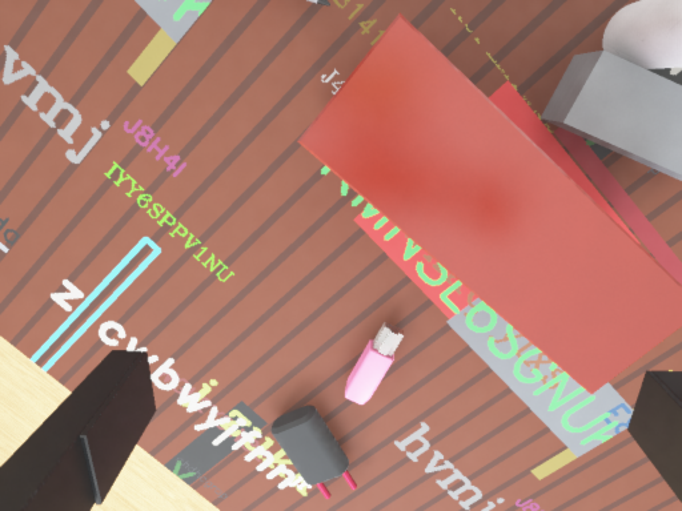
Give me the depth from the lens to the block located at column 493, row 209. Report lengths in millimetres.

The camera's distance to the block located at column 493, row 209 comes out to 160 millimetres.

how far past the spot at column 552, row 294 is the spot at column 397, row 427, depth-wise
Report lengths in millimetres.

Compared with the spot at column 552, row 294, the spot at column 397, row 427 is farther from the lens by 121 millimetres.

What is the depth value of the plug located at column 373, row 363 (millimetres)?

The range from the camera to the plug located at column 373, row 363 is 261 millimetres.

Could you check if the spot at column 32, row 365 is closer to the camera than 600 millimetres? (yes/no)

No.

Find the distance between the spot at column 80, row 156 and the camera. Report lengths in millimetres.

In camera coordinates, the spot at column 80, row 156 has a depth of 247 millimetres.

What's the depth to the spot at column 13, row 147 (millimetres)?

Looking through the camera, the spot at column 13, row 147 is about 247 millimetres away.

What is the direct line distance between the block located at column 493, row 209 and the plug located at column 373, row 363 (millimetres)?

The real-world distance between the block located at column 493, row 209 and the plug located at column 373, row 363 is approximately 131 millimetres.

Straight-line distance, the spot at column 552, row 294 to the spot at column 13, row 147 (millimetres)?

As the crow flies, the spot at column 552, row 294 to the spot at column 13, row 147 is 271 millimetres.

